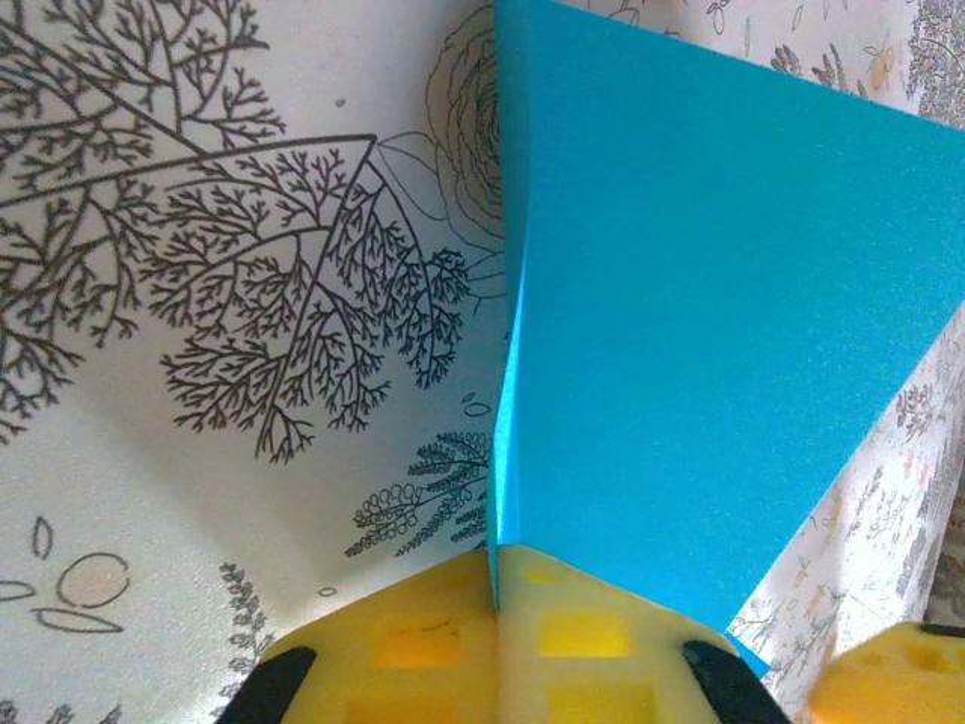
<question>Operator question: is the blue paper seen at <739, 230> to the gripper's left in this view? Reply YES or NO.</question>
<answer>NO</answer>
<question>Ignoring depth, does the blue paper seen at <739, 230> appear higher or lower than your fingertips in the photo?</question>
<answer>higher</answer>
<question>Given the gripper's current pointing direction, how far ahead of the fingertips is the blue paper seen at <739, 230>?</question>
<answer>1.4 in</answer>
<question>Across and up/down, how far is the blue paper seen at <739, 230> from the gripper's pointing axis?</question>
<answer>right by 1.7 in; up by 1.9 in</answer>
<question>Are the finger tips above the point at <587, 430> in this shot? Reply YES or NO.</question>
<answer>NO</answer>
